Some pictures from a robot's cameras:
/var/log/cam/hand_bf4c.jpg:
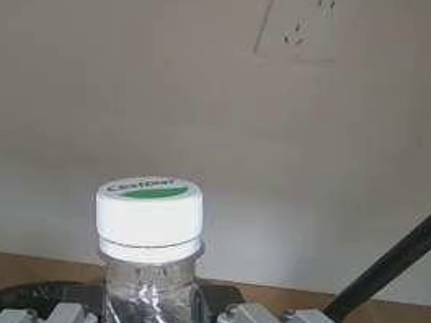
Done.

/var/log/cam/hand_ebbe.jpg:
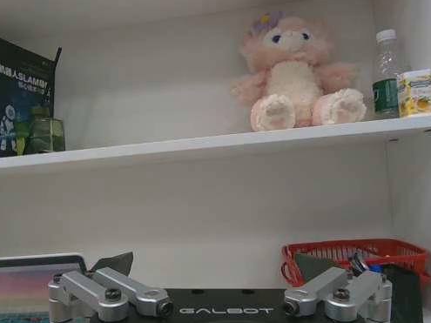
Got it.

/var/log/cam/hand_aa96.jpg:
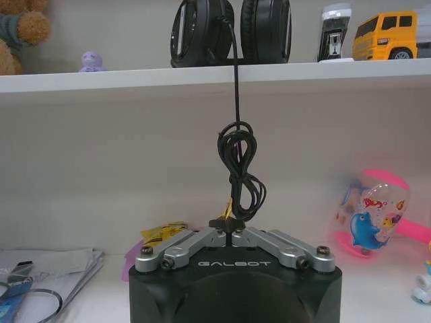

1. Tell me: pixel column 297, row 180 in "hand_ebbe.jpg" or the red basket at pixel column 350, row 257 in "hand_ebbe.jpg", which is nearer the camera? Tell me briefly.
It looks like the red basket at pixel column 350, row 257 in "hand_ebbe.jpg" is nearer.
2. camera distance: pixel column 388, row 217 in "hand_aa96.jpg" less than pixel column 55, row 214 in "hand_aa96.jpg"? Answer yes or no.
yes
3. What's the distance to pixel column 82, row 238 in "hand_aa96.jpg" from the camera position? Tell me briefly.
The depth is 570 millimeters.
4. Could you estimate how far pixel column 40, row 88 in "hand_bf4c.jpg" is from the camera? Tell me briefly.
578 millimeters from the camera.
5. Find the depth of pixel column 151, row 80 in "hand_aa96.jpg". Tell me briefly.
That's 289 millimeters.
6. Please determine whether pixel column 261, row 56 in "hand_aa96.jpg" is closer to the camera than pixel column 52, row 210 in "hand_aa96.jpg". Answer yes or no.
yes
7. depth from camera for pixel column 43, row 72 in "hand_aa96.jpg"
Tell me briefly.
The depth is 510 millimeters.
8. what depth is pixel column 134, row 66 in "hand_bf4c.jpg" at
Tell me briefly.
Its depth is about 582 millimeters.
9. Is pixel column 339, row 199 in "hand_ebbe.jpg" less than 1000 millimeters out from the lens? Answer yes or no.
yes
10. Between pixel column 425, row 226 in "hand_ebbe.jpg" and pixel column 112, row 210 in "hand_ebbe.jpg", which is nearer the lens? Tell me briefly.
Pixel column 425, row 226 in "hand_ebbe.jpg" is nearer.
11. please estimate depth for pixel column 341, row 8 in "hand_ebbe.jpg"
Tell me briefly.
Pixel column 341, row 8 in "hand_ebbe.jpg" sits about 800 millimeters away.
